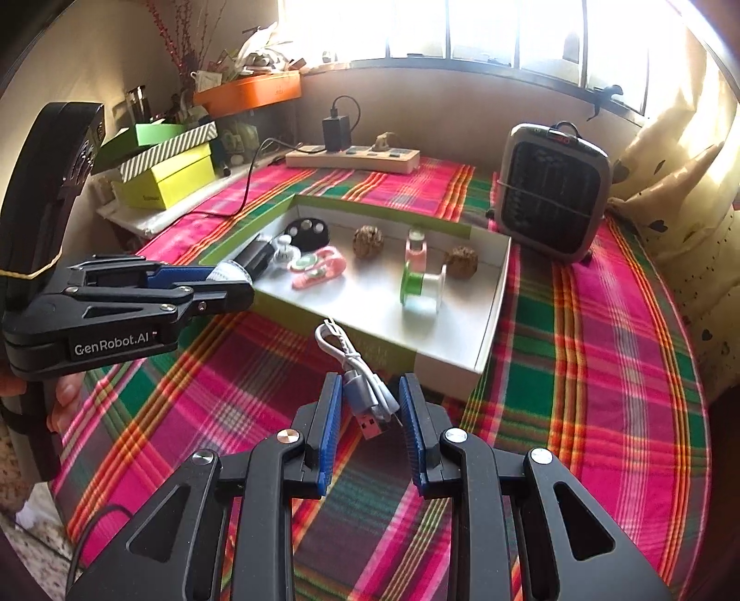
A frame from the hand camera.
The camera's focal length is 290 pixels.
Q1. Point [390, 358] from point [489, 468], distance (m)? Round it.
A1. 0.10 meters

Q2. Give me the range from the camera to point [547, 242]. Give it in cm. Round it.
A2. 24 centimeters

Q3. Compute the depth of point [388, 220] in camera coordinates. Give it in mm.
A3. 271 millimeters

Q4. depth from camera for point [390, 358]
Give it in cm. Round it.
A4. 17 centimeters

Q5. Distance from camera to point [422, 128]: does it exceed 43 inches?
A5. No

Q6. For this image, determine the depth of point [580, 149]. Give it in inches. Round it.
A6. 7 inches

